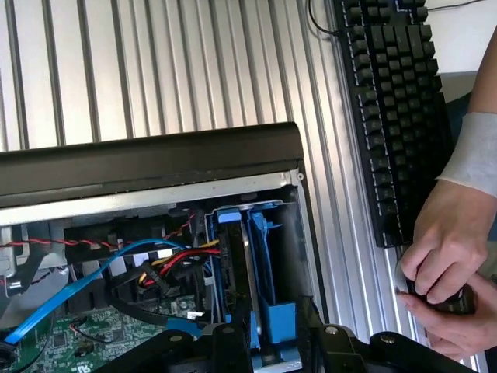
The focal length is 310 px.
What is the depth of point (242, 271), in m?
0.221
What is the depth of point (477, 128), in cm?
32.0
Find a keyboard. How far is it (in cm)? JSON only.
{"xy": [401, 120], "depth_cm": 38.5}
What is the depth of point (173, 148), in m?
0.205
